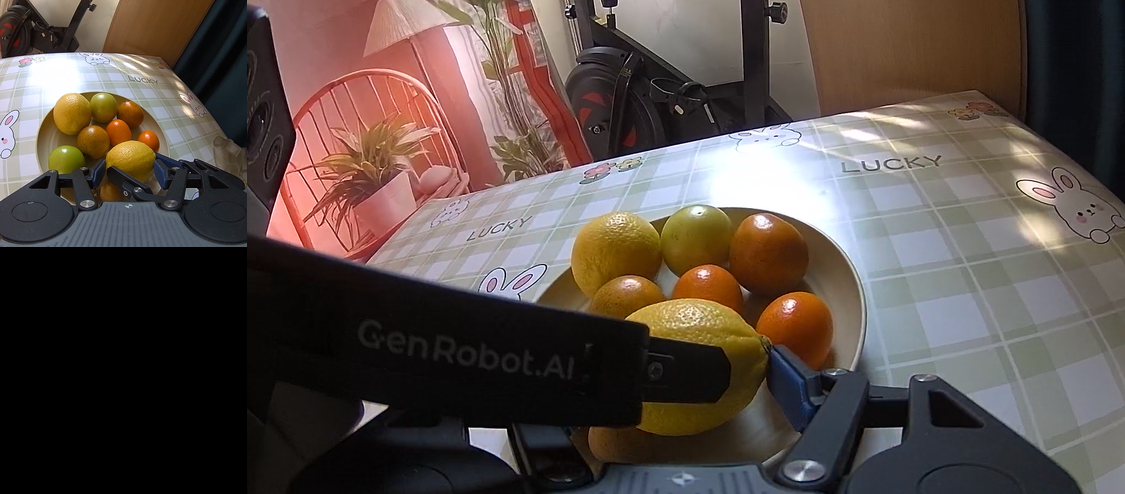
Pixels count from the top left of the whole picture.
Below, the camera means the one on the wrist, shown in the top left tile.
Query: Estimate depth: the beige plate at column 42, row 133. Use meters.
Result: 0.169 m
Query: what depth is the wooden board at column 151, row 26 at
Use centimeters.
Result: 43.6 cm
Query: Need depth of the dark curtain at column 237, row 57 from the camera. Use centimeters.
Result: 29.9 cm
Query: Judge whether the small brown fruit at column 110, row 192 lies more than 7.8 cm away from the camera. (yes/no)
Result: Yes
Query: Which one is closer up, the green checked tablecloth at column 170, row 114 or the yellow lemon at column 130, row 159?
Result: The yellow lemon
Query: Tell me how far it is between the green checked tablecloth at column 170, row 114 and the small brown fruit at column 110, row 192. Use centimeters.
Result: 22.4 cm
